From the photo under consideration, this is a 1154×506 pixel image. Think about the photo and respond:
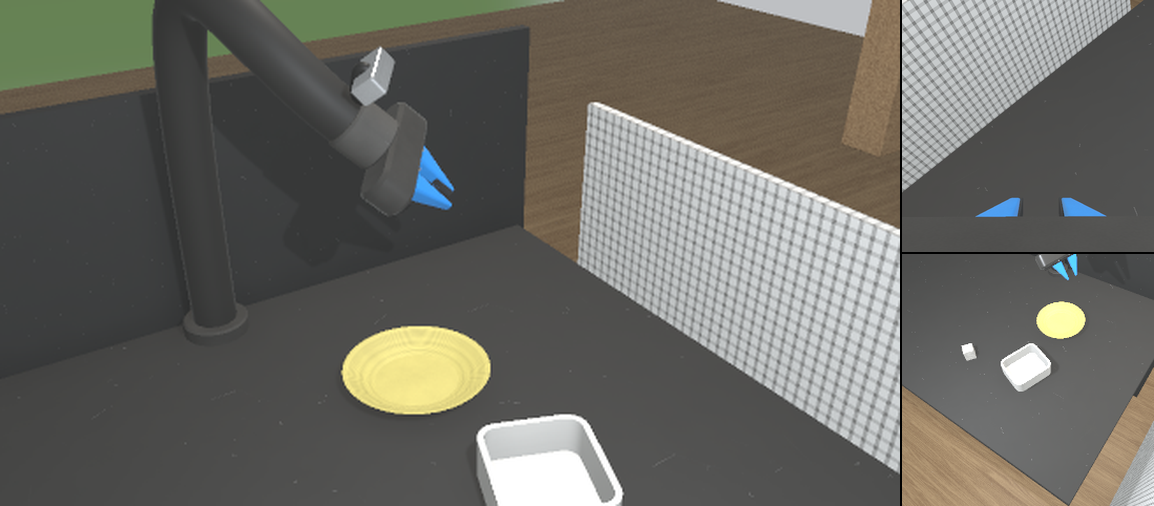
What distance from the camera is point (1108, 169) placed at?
1.421 feet

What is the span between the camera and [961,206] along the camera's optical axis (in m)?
0.476

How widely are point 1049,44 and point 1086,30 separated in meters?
0.120

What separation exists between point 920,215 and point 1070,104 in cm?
29.5

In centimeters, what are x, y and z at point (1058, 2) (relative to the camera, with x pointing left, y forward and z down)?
(-7.0, 70.3, -27.7)

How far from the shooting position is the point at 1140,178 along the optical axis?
1.348 ft

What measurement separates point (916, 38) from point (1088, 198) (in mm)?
405

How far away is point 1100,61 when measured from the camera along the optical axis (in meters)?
0.559

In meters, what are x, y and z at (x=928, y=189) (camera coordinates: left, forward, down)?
(0.161, 0.517, 0.102)

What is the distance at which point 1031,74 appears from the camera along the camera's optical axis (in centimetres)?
77.3

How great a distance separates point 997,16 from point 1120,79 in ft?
0.928

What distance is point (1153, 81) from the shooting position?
0.495m

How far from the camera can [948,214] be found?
0.477m

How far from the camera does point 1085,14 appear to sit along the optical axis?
2.519 feet

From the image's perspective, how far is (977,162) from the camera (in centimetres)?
51.5

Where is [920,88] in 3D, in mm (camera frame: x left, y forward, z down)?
(211, 624, -73)
